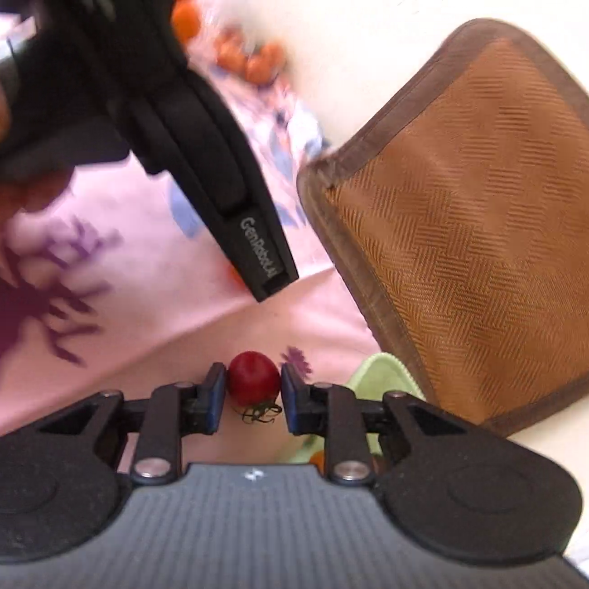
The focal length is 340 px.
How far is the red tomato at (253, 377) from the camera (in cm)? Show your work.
Physical size ≈ 2.3 cm
Edge pixels: (253, 351), (253, 406)
Size in the image = 406 - 351 = 55 px
Distance = focal length * physical size / size in the image = 340 * 2.3 / 55 = 14.2 cm
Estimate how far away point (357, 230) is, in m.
0.33
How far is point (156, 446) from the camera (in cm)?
6.4
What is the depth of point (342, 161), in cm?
36.0
